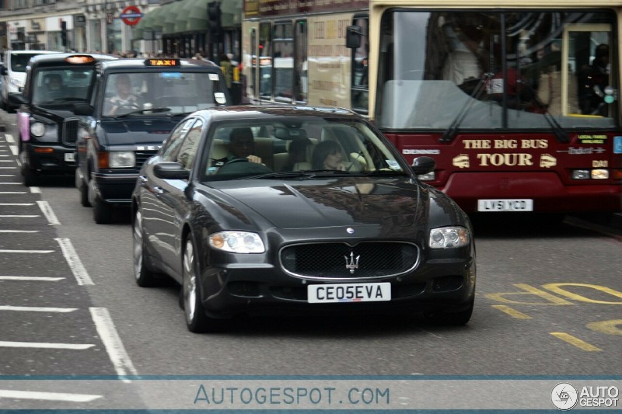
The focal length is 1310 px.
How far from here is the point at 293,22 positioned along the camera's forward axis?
17750 millimetres

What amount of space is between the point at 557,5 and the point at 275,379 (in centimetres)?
815

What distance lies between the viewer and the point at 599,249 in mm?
12859

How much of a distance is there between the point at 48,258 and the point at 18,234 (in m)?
2.09

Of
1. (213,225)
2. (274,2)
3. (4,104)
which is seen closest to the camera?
(213,225)

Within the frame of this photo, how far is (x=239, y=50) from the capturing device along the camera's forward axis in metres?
43.9

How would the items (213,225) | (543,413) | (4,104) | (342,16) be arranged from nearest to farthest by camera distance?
(543,413) < (213,225) < (342,16) < (4,104)

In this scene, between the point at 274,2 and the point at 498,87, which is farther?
the point at 274,2

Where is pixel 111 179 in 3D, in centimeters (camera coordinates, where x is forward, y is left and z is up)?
(1466, 223, 30)

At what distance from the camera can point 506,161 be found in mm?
13586

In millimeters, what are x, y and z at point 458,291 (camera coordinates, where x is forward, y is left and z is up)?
(7945, -896, -515)

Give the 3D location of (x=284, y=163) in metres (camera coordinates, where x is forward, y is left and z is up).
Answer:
(8.95, 0.18, 0.30)

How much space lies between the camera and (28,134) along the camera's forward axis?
63.9 ft

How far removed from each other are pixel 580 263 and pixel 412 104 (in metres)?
2.77

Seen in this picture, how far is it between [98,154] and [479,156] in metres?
4.31

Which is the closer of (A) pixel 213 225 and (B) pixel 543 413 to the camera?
(B) pixel 543 413

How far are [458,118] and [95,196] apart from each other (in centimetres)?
431

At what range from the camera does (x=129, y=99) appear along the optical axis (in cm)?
1566

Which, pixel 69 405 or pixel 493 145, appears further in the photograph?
pixel 493 145

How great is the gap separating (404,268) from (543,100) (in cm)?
644

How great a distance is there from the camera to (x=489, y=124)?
1362cm

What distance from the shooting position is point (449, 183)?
1355 centimetres

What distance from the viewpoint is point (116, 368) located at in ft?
22.9
